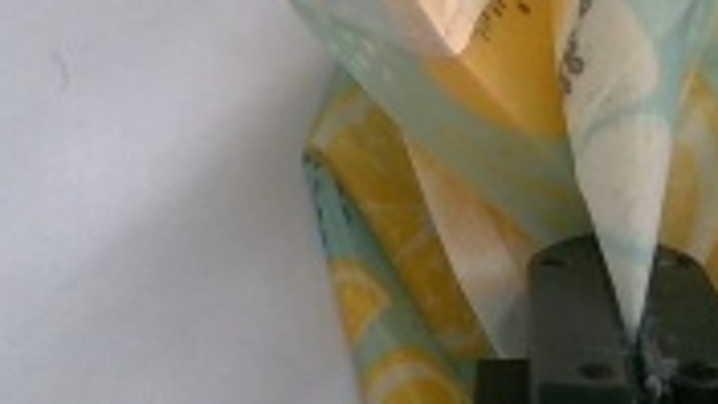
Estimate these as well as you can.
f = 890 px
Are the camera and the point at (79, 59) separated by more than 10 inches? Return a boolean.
False

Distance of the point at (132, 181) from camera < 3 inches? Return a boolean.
False

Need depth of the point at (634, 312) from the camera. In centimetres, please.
9.1 centimetres

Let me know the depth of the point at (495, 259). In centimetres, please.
12.3 centimetres

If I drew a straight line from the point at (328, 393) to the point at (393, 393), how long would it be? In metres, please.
0.013 metres

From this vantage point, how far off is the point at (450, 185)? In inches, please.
4.9 inches

